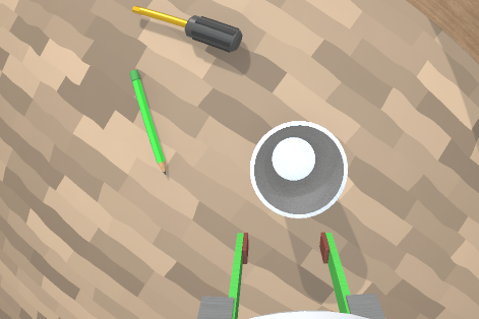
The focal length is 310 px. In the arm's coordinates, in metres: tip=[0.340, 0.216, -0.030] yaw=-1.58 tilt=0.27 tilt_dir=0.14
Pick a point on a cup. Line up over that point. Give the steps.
Cup: at (298, 170)
Going straight down, the gripper lands at: (283, 210)
Offset right in the image ≈ 0.017 m
Offset up in the image ≈ 0.019 m
Image right, in the arm's axes = (cos(yaw), sin(yaw)) = (cos(-1.58), sin(-1.58)) = (-0.009, -1.000)
Image up, in the arm's axes = (-sin(yaw), cos(yaw)) = (1.000, -0.009)
Move = offset right × image right + offset up × image up = 0.017 × (-0.009, -1.000) + 0.019 × (1.000, -0.009) = (0.019, -0.017) m
Target = tip + move = (0.340, 0.216) + (0.019, -0.017) = (0.359, 0.199) m
Distance to move = √(0.019² + (-0.017)²) = 0.025 m
Lined up before moving (within 0.02 m)? 0.025 ≥ 0.02, so no
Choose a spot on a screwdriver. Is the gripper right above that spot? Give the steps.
Screwdriver: at (200, 28)
Going straight down, the gripper lands at: (283, 210)
Offset right in the image ≈ -0.082 m
Offset up in the image ≈ 0.166 m
Image right, in the arm's axes = (cos(yaw), sin(yaw)) = (cos(-1.58), sin(-1.58)) = (-0.009, -1.000)
Image up, in the arm's axes = (-sin(yaw), cos(yaw)) = (1.000, -0.009)
Move = offset right × image right + offset up × image up = -0.082 × (-0.009, -1.000) + 0.166 × (1.000, -0.009) = (0.167, 0.081) m
Target = tip + move = (0.340, 0.216) + (0.167, 0.081) = (0.507, 0.297) m
Distance to move = √(0.167² + 0.081²) = 0.186 m
Lined up (within 0.02 m)? 0.186 ≥ 0.02, so no
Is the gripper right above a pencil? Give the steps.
Pencil: at (147, 120)
Going straight down, the gripper lands at: (283, 210)
Offset right in the image ≈ -0.145 m
Offset up in the image ≈ 0.075 m
Image right, in the arm's axes = (cos(yaw), sin(yaw)) = (cos(-1.58), sin(-1.58)) = (-0.009, -1.000)
Image up, in the arm's axes = (-sin(yaw), cos(yaw)) = (1.000, -0.009)
Move = offset right × image right + offset up × image up = -0.145 × (-0.009, -1.000) + 0.075 × (1.000, -0.009) = (0.076, 0.144) m
Target = tip + move = (0.340, 0.216) + (0.076, 0.144) = (0.416, 0.360) m
Distance to move = √(0.076² + 0.144²) = 0.163 m
Lined up (within 0.02 m)? 0.163 ≥ 0.02, so no
